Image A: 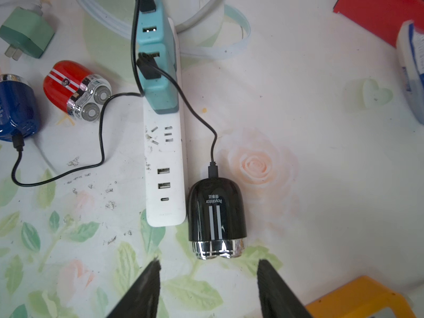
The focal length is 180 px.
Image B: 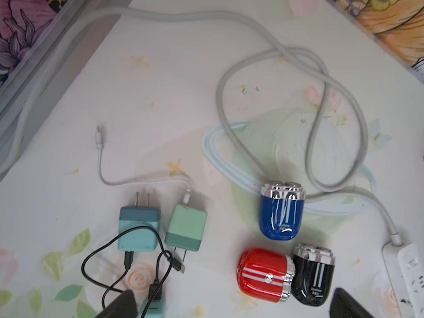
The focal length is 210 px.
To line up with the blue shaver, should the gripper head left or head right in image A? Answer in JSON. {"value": "left"}
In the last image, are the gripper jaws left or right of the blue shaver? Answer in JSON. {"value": "left"}
